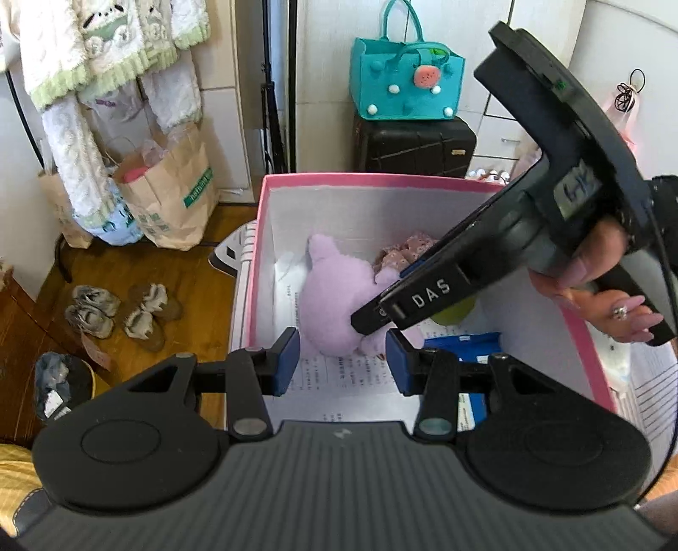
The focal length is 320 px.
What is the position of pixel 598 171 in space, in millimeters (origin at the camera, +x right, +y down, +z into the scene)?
(91, -32, 81)

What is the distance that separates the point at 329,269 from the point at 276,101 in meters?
1.008

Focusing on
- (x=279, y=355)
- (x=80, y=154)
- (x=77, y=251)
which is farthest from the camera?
(x=77, y=251)

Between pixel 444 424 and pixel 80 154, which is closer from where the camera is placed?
pixel 444 424

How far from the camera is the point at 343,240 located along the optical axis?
0.875ft

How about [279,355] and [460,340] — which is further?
[460,340]

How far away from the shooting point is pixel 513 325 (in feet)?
0.733

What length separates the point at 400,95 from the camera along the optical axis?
70.8cm

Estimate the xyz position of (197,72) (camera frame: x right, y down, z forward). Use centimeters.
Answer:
(-45.5, -60.2, 79.8)

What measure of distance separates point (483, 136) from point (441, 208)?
99.1 cm

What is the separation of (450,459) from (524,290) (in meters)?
0.208

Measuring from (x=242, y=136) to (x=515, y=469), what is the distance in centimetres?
115.5

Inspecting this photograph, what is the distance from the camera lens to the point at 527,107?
9.0 cm

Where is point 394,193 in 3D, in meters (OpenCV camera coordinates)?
(0.041, -0.051, 0.232)

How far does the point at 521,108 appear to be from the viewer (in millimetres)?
92

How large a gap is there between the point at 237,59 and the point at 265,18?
176mm

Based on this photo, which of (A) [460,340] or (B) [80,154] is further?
(B) [80,154]

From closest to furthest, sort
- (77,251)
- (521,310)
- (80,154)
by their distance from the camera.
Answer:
(521,310)
(80,154)
(77,251)

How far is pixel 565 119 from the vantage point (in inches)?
3.25

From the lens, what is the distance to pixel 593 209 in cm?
8.9

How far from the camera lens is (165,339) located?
0.868 m

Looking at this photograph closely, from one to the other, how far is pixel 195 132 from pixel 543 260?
0.983 metres

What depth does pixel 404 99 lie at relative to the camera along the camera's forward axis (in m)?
0.720
